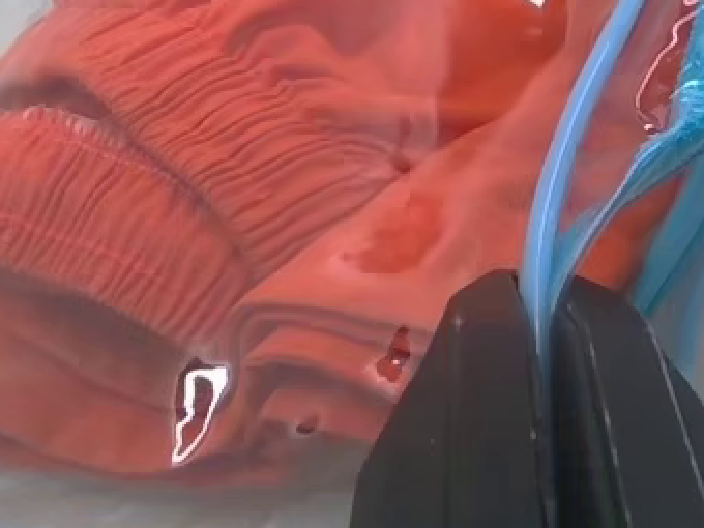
Query: How much more distant from the viewpoint is point column 181, row 27 than point column 421, row 311 in cm?
Result: 4.9
Query: Which would the camera see as farther away: point column 179, row 450 or point column 450, row 288?
Result: point column 179, row 450
Query: Distance of point column 247, row 495 from the lens in cm?
Result: 16.9
Query: For this image, determine the depth of point column 203, row 406. Report lengths in cm.
Result: 15.7
